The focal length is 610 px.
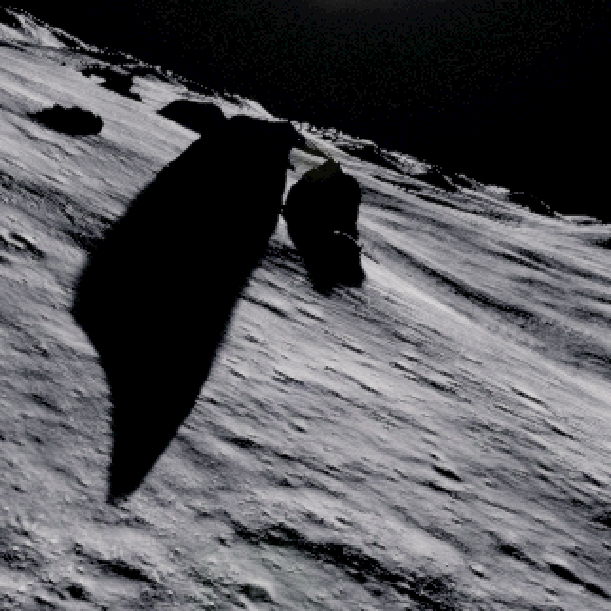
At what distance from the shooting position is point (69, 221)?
21.8 m

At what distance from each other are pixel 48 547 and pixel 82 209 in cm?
1693

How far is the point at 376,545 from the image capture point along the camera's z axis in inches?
478

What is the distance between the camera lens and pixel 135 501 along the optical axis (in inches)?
421

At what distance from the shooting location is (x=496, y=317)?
74847mm

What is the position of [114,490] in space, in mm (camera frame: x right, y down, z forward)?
(-3270, 3137, 10701)

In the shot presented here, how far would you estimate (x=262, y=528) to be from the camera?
11318 mm

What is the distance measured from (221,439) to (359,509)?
3.28 metres

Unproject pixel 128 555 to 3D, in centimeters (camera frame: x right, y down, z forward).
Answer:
(-269, 375, 954)

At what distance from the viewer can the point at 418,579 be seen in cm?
1164

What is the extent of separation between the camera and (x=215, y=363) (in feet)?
55.1

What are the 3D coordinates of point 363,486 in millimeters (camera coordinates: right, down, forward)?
(1296, 4008, 13953)

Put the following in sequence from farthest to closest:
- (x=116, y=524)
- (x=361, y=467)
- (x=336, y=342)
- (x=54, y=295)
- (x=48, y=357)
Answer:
(x=336, y=342)
(x=54, y=295)
(x=361, y=467)
(x=48, y=357)
(x=116, y=524)

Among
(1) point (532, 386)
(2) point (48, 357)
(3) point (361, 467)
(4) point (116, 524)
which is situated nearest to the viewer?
(4) point (116, 524)

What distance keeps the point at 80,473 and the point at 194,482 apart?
2.11m

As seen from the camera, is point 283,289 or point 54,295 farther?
point 283,289

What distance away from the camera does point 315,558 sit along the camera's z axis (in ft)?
36.4

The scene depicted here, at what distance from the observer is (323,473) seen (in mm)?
13841

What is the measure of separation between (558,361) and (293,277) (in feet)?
158

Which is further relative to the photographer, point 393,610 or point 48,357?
point 48,357

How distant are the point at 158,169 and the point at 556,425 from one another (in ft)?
87.7

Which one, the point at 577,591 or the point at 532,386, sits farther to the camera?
the point at 532,386

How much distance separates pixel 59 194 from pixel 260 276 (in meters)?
8.81
